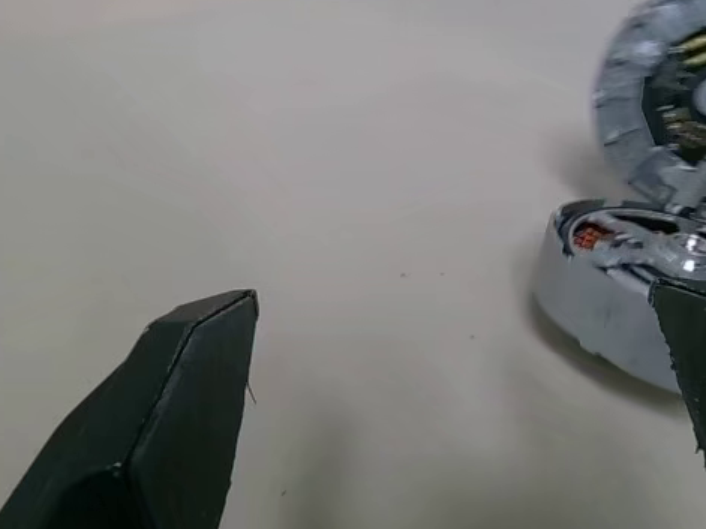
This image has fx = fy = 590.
(1) Give me the range from the camera to point <567, 279>. Report lengths in inches. Leave out the unit.
Solution: 7.0
(2) Going by depth from the camera, is point <197, 330> the nearer one relative to point <678, 119>? Write 1 for yes and 0 for no.
Solution: 1
(3) What distance separates point <580, 203> from the camera? Report lengths in inches. Leave out the unit.
Solution: 7.5
(4) Is it point <696, 237> or point <694, 349> that's farther from the camera?
Solution: point <696, 237>
(5) Depth reading at point <508, 309>? Report lengths in inches. Leave out the unit.
Solution: 8.0
(6) What is the direct line distance between point <696, 237> and point <567, 279>? Report lengths in inches. Leave out the unit.
Solution: 1.6
(7) Taking depth into account, what's the distance between point <678, 119> and point <694, 349>? Report lengths in inches. Leave out the unit.
Solution: 5.7
